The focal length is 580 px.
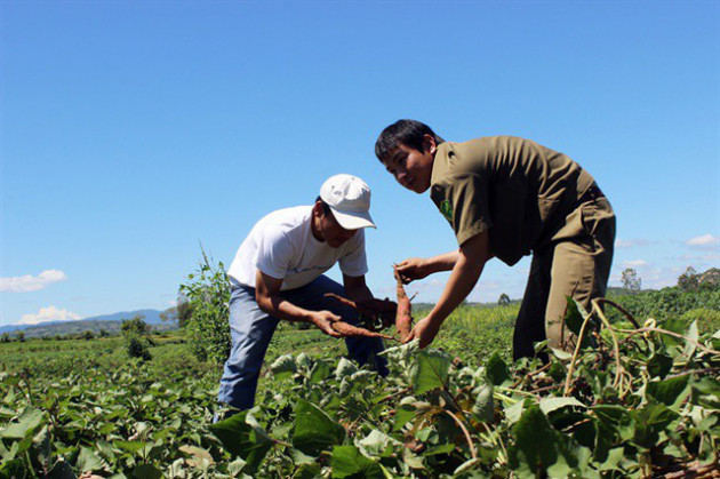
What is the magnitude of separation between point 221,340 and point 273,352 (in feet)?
5.67

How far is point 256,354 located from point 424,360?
2.70m

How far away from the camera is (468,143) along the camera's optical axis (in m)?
2.36

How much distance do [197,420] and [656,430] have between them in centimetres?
173

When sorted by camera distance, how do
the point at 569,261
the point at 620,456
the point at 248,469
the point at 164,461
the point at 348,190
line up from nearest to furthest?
1. the point at 620,456
2. the point at 248,469
3. the point at 164,461
4. the point at 569,261
5. the point at 348,190

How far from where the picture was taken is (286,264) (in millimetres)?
3242

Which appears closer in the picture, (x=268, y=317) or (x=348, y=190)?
(x=348, y=190)

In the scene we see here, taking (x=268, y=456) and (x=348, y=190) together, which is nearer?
(x=268, y=456)

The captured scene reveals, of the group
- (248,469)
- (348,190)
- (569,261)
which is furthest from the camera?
(348,190)

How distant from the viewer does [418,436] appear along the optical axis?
93cm

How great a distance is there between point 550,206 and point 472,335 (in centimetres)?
1043

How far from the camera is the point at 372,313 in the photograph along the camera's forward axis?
2.75 m

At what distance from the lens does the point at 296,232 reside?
10.6ft

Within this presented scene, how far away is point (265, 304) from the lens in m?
3.28

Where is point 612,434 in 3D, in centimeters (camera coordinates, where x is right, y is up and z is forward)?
(36, -28, 83)

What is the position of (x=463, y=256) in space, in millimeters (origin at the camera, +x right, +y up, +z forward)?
(405, -67, 2277)

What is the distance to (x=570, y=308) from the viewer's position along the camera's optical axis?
1.14 m

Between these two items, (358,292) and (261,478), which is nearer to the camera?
(261,478)

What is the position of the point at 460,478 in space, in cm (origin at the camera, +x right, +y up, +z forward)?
(14, -33, 81)

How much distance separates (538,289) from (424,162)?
78 centimetres

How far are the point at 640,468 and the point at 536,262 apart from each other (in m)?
1.85

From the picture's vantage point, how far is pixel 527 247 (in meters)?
2.54

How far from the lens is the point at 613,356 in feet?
3.62
